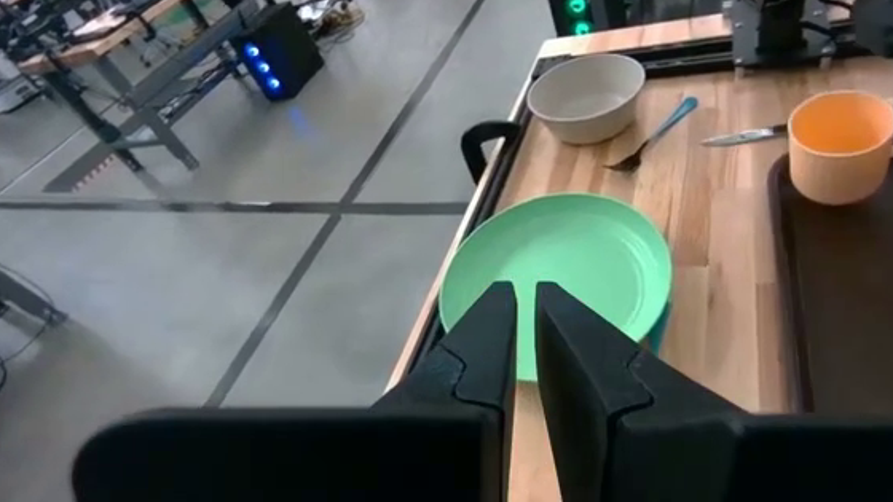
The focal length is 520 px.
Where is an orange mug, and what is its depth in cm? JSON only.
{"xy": [842, 125], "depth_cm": 51.9}
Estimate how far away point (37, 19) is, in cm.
308.5
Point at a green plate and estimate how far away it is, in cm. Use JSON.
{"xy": [573, 239], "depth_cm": 63.2}
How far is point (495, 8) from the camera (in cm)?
346.9
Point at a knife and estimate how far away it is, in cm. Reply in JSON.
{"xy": [772, 133], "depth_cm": 65.6}
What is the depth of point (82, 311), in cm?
248.2
